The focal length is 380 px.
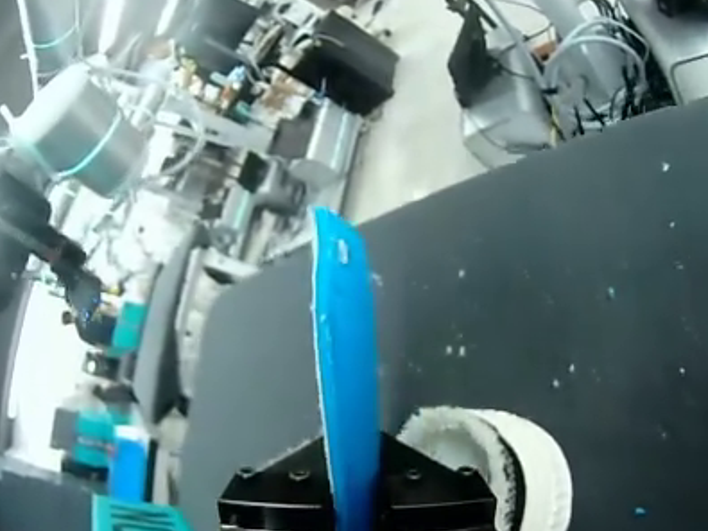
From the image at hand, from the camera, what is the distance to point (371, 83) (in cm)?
199.0

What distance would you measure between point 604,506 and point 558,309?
0.089 m

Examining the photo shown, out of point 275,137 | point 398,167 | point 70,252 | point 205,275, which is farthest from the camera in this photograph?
point 275,137

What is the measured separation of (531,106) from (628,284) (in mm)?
823

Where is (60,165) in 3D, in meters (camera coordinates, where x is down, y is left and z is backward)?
(-0.125, 0.336, -0.329)

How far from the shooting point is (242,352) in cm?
44.5

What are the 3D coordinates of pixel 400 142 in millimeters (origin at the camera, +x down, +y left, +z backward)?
(-605, -224, -1782)

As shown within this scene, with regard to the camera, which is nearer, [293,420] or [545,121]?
[293,420]

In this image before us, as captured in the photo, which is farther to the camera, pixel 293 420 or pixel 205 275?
pixel 205 275

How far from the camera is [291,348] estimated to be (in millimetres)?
343

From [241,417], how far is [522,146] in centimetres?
88.0

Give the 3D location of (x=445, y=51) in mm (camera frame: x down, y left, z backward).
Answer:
(-1178, -482, -1784)

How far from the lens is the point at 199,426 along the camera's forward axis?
51.5cm

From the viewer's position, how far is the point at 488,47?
3.091 ft

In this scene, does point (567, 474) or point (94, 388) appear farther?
point (94, 388)

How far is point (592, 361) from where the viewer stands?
0.129 meters

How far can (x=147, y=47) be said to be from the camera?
4.043 meters

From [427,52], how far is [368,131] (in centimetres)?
60.0

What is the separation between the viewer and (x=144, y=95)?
5.070 ft

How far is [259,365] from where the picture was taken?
39.1cm

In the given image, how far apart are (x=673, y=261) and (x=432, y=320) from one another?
13.5 cm

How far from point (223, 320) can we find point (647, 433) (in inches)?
21.81

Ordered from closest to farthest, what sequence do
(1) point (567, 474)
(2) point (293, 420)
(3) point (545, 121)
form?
(1) point (567, 474) → (2) point (293, 420) → (3) point (545, 121)
